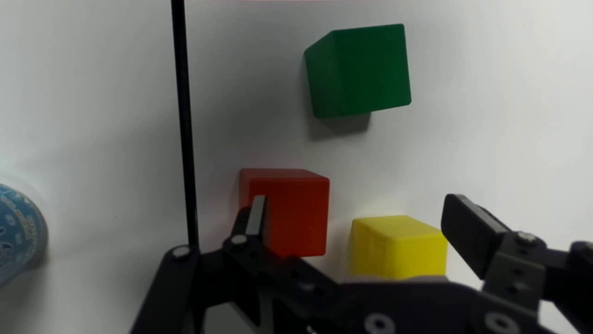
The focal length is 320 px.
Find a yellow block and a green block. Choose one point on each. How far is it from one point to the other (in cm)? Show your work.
Yellow block: at (398, 246), depth ≈ 20.9 cm
Green block: at (357, 58), depth ≈ 18.6 cm
Offset across the image ≈ 12.0 cm
Depth offset = 20.9 − 18.6 = 2.3 cm
Total distance = √(offset across the image² + depth offset²) = √(12.0² + 2.3²) = 12.2 cm
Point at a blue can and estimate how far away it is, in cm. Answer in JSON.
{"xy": [23, 228], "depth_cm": 17.4}
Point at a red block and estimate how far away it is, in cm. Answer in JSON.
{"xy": [295, 188], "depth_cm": 18.4}
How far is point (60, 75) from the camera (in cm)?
19.1
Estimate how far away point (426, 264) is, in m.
0.217
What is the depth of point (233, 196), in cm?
22.7
